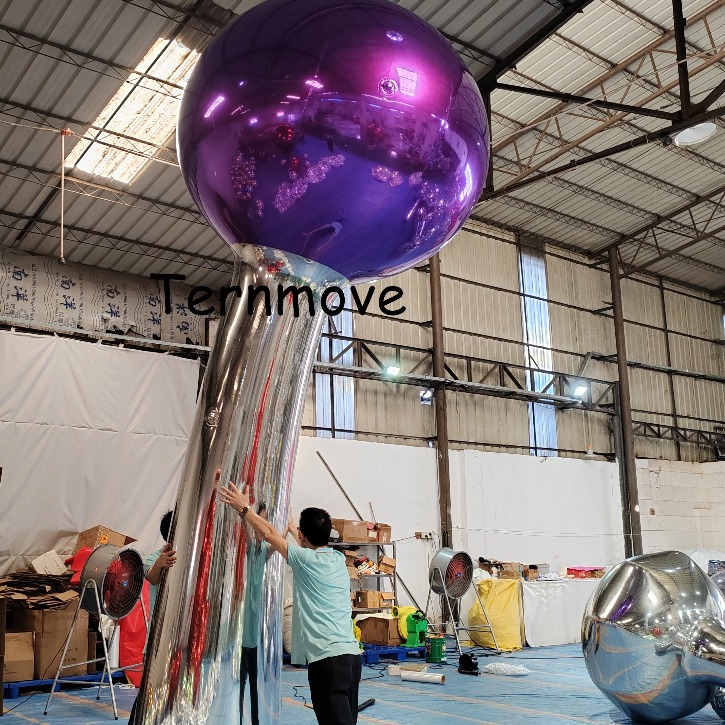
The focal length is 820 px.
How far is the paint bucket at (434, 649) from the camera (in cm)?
1102.3
